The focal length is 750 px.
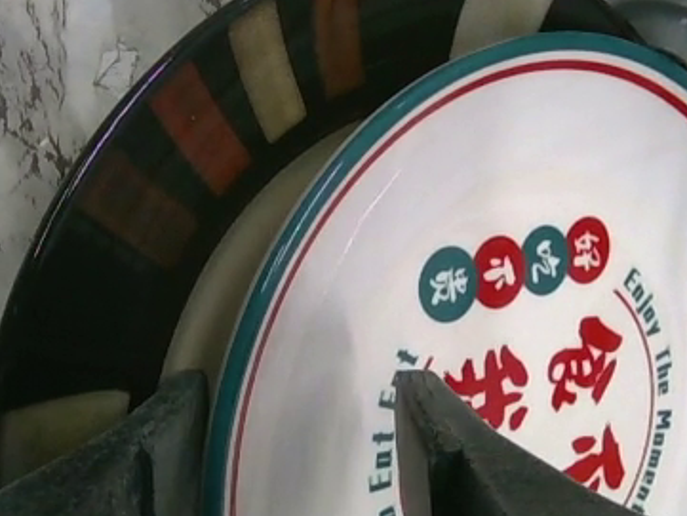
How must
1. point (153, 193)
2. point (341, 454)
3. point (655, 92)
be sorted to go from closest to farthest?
1. point (153, 193)
2. point (341, 454)
3. point (655, 92)

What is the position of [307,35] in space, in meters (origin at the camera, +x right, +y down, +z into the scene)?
(-0.007, -0.042, 0.142)

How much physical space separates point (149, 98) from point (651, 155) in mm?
129

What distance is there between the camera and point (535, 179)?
17.6 cm

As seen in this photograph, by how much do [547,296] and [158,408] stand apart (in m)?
0.107

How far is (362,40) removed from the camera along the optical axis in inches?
5.96

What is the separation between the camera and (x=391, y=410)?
0.164 meters

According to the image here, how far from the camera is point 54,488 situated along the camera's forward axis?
8.5 centimetres

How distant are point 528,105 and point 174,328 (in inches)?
3.55

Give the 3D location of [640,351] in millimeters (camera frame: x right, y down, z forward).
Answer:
(81, 26, 205)

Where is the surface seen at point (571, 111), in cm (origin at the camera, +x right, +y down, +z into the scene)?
(5.3, -3.4, 17.4)

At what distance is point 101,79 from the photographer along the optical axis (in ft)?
0.518

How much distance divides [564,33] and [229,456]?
0.378ft

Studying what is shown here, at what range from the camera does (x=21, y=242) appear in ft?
0.499

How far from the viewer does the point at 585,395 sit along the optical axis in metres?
0.198

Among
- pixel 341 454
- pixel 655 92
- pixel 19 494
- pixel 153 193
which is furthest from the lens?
pixel 655 92

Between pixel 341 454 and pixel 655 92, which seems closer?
pixel 341 454

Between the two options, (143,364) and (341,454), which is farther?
(341,454)

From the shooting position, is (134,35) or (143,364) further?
(134,35)

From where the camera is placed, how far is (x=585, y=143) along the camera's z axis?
0.180 metres

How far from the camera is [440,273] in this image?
0.545ft

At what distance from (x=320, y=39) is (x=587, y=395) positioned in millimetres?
117

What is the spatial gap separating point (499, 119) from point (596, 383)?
8.1cm
